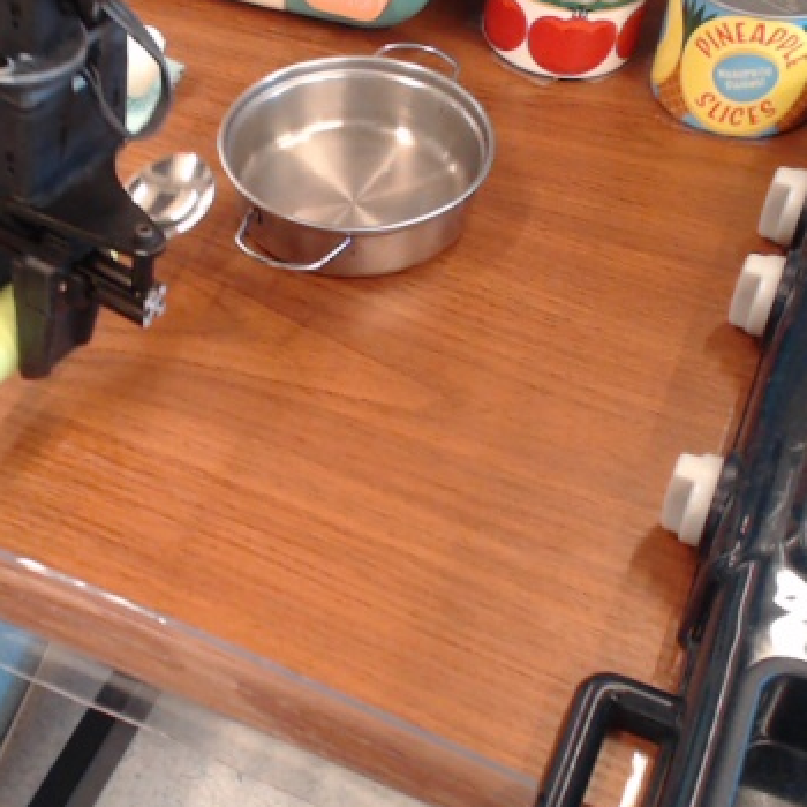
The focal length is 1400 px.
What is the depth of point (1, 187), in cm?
39.1
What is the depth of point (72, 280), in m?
0.40
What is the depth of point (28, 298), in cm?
40.8
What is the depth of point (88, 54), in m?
0.38
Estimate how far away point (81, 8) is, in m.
0.35
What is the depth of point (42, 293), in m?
0.40
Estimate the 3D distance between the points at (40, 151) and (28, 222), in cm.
3.7
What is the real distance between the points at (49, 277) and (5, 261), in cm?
5.4
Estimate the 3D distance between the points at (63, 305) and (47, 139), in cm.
5.0
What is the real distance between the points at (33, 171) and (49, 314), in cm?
4.6
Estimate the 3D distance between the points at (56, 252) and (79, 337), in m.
0.05
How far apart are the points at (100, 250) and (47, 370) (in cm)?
4.4
